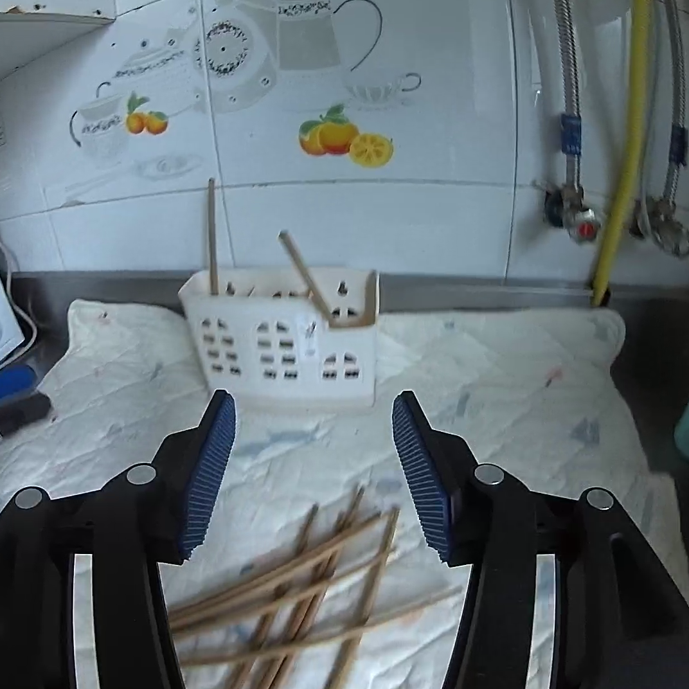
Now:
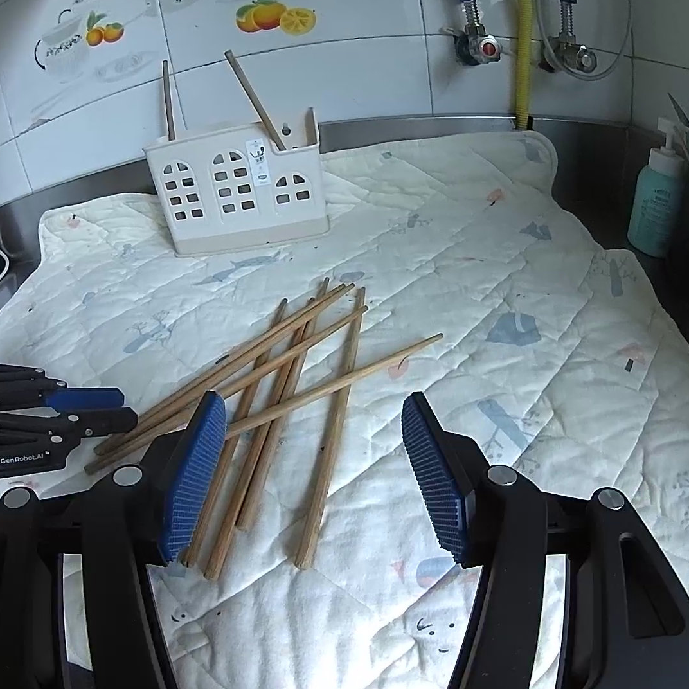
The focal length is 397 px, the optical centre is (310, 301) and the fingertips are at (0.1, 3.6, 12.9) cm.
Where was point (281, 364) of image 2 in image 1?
[301, 599]
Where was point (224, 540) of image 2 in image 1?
out of view
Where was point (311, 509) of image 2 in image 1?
out of view
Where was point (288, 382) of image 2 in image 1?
[307, 617]
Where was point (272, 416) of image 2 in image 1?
[287, 651]
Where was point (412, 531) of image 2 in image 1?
out of view
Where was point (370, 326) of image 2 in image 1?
[395, 558]
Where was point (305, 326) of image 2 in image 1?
[330, 558]
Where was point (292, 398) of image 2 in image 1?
[308, 637]
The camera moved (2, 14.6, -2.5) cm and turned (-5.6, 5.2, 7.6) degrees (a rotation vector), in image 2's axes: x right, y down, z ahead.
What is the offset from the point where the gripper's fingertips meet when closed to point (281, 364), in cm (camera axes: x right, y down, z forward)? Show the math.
Match in image 1: (301, 599)
Lens distortion: too large to triangulate
Depth ≈ 27.6 cm
Right of the camera = (x − centre x) × depth / focal length = (281 − 310) × 27.6 / 397 = -2.0 cm
Down from the camera = (y − centre y) × depth / focal length = (364 − 301) × 27.6 / 397 = 4.4 cm
Offset = (right, down, depth) − fingertips = (-2.0, 4.4, 27.6) − (0.1, 3.6, 12.9) = (-2.1, 0.8, 14.7) cm
Between the fingers? no
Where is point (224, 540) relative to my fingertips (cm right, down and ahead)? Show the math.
Match in image 1: out of view, so can't triangulate
Depth ≈ 17.4 cm
Right of the camera ≈ -4.4 cm
Down from the camera ≈ 12.3 cm
Offset = (right, down, depth) − fingertips = (-4.4, 12.3, 17.4) − (0.1, 3.6, 12.9) = (-4.5, 8.7, 4.5) cm
Between the fingers? no
